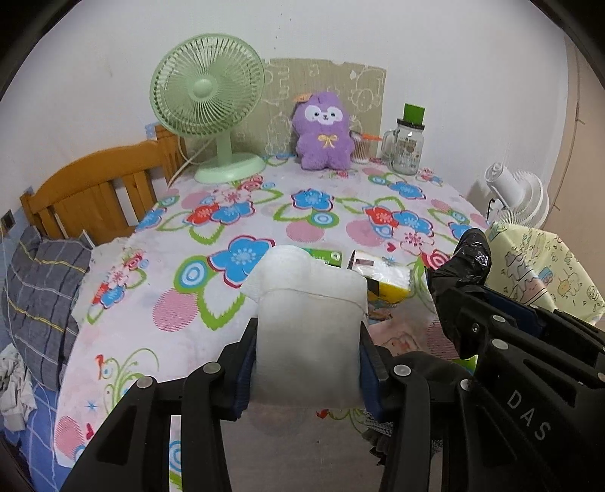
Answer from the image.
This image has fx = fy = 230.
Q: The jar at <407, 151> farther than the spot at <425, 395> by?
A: 42.7 cm
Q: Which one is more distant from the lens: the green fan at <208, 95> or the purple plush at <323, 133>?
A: the purple plush
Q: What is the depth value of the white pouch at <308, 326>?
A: 10.2 cm
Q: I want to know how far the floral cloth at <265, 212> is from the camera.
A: 36.3 cm
